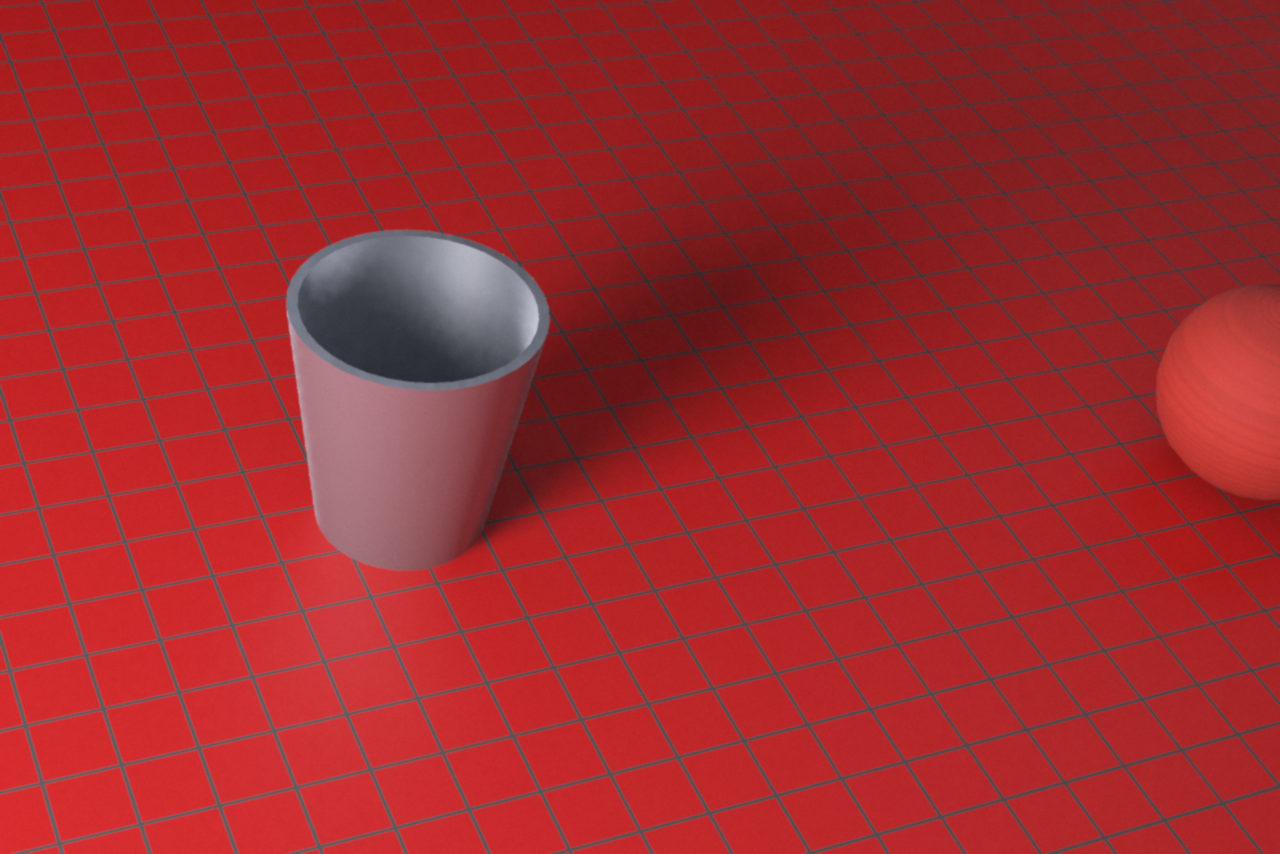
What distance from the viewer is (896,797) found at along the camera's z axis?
0.56 m

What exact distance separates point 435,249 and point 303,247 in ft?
0.41

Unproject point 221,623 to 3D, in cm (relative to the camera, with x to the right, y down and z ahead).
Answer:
(-11.4, 5.4, 57.7)

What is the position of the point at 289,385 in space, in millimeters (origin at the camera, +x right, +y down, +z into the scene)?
(-109, -13, 657)

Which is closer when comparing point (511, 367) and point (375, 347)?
point (511, 367)

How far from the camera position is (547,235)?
73.7 cm

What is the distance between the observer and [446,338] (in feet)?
2.01

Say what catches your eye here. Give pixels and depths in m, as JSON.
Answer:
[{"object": "cup", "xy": [403, 438], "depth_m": 0.559}]

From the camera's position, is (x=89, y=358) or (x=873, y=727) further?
(x=89, y=358)

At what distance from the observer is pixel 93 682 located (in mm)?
554

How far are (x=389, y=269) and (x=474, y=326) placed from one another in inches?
1.15

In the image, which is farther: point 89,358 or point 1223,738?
point 89,358

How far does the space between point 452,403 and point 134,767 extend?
123 mm

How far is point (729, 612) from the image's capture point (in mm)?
607

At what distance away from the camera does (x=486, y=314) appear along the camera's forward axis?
0.60 meters

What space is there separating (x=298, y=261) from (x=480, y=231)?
0.07 metres

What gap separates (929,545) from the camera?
64.2cm

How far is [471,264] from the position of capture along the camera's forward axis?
1.964 feet
